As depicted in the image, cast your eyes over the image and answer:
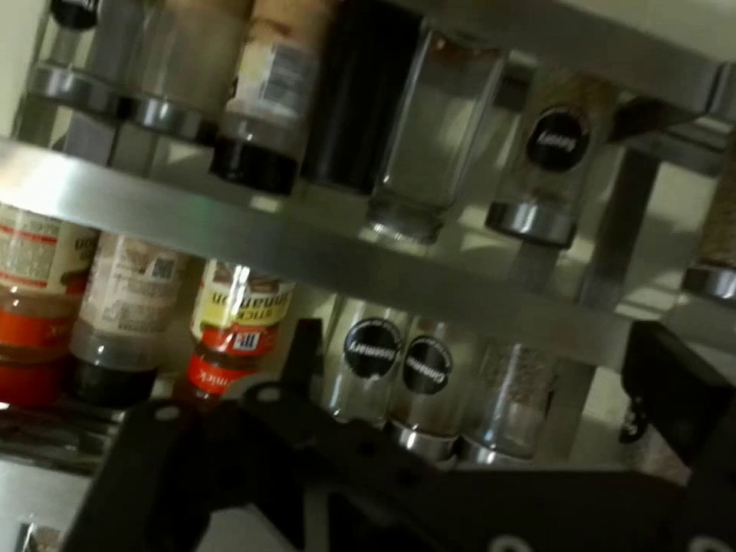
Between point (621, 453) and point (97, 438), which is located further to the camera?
point (621, 453)

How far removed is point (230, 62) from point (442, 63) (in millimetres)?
105

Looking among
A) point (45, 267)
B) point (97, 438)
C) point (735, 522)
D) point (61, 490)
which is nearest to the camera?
point (735, 522)

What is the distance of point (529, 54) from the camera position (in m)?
0.25

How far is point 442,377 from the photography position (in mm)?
294

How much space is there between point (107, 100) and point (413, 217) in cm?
16.1

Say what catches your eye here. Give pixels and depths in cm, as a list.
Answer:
- end jar (21,330): 26.5 cm
- cinnamon-stick jar (238,326): 26.9 cm

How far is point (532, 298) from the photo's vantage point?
25.2 cm

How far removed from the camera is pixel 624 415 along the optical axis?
1.116 ft

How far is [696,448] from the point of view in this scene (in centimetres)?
12.9

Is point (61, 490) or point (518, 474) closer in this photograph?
point (518, 474)

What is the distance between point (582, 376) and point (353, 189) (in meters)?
0.18

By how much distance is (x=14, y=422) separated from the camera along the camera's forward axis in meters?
0.28

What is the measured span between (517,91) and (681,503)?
27.0 centimetres

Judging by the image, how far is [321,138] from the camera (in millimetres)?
276

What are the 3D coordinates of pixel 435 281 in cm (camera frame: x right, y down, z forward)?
(3.0, 0.3, 24.7)

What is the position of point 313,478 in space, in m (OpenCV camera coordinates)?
(-0.009, 0.034, 0.094)

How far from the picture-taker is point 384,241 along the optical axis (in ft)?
1.00
